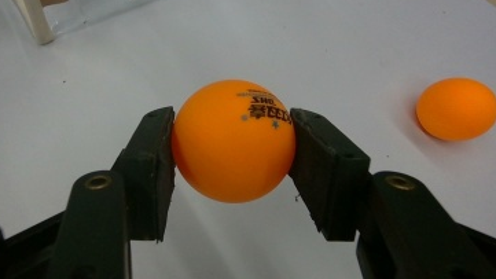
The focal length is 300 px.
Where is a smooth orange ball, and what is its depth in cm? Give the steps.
Position in the image: (456, 106)
Opposite edges: (457, 77), (457, 139)
Apparent size = 139 − 77 = 62 px
Physical size ≈ 3.8 cm
Depth = focal length × physical size / apparent size = 300 × 3.8 / 62 = 18.4 cm
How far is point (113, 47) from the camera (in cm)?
21.4
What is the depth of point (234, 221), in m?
0.164
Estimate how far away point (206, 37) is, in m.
0.225
